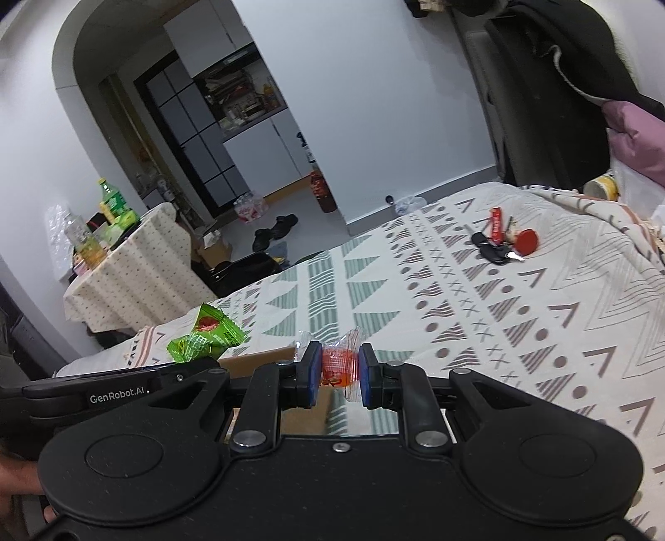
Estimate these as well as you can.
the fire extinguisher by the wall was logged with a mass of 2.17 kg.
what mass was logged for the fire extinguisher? its logged mass is 2.17 kg.
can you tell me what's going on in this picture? a black two-jawed gripper is at a small wrapped orange item over a bed, with a cloth-covered table and a kitchen area behind an archway in the background.
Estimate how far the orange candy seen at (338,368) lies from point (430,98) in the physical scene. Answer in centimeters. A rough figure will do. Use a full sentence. The segment joining point (430,98) and the orange candy seen at (338,368) has a length of 155 cm.
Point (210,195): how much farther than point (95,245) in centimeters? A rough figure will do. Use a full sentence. The depth offset of point (210,195) relative to point (95,245) is 242 cm.
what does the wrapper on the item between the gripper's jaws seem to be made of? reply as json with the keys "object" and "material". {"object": "wrapper", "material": "clear plastic"}
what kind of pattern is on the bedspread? it has a geometric pattern with triangles, dots, zigzags and little crosses on a pale background.
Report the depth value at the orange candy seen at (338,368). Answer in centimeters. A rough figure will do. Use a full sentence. From the lens, the orange candy seen at (338,368) is about 13 cm away.
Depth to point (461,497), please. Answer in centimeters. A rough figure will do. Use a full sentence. The distance from the camera to point (461,497) is 4 cm.
